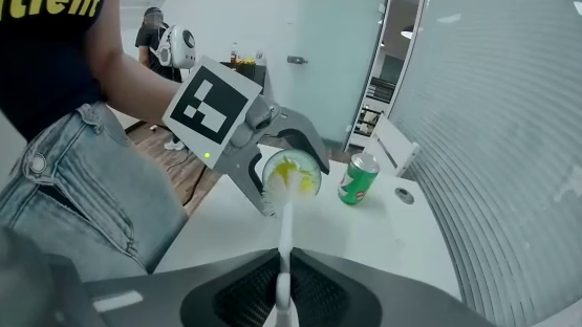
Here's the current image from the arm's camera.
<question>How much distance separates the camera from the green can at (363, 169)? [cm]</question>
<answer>29.7 cm.</answer>
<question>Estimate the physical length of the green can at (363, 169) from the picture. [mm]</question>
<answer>Best guess, 121 mm.</answer>
